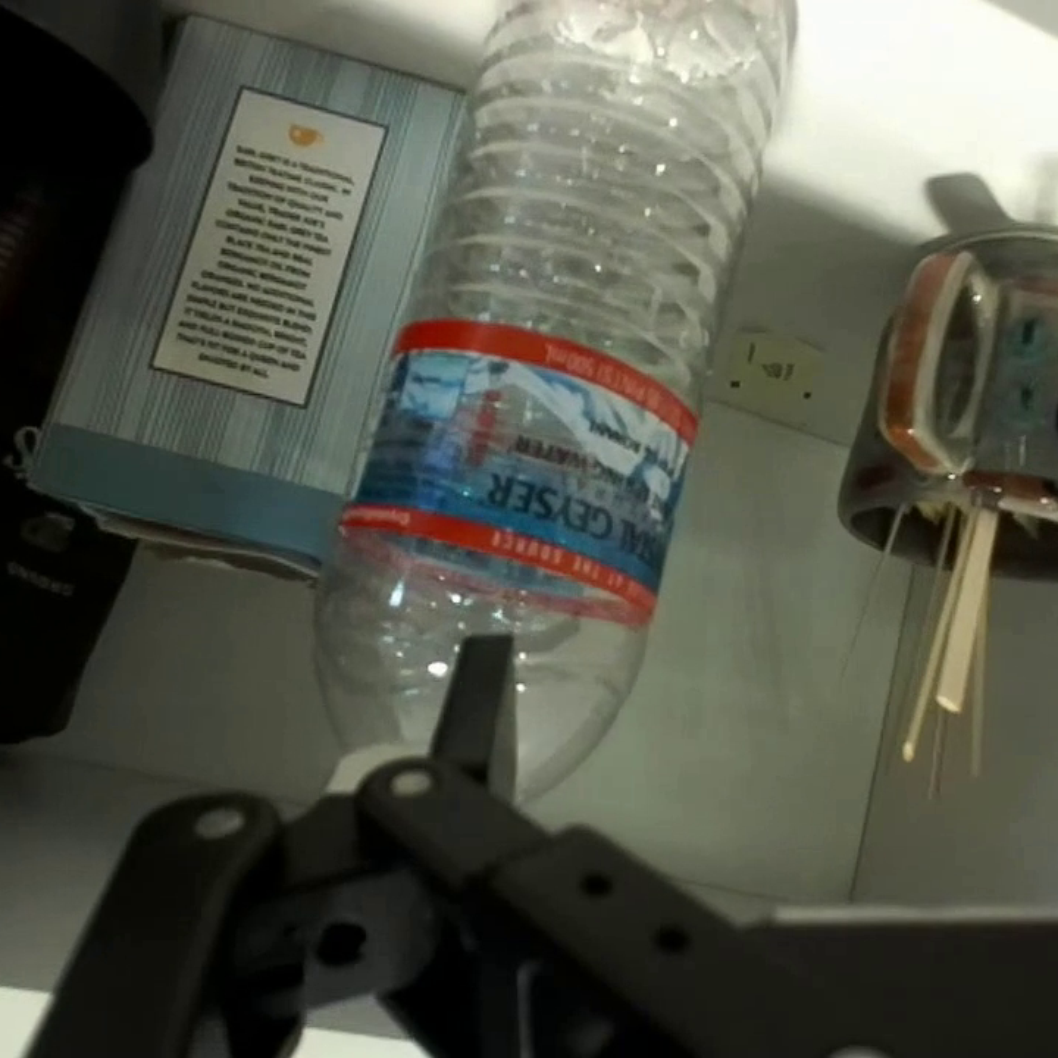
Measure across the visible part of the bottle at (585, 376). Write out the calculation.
True span: about 5.7 cm
Edge pixels: (400, 330), (696, 405)
Span in the image = sqrt((696 - 400)^2 + (405 - 330)^2) = 305 px
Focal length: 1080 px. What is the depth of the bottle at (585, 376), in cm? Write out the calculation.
Depth = focal length * true span / span in the image = 1080 * 5.7 / 305 = 20.2 cm
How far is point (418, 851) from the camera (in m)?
0.104
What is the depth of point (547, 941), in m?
0.087
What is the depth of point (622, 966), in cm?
8.2
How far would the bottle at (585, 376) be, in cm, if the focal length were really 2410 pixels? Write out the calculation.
Depth = focal length * true span / span in the image = 2410 * 5.7 / 305 = 45.0 cm
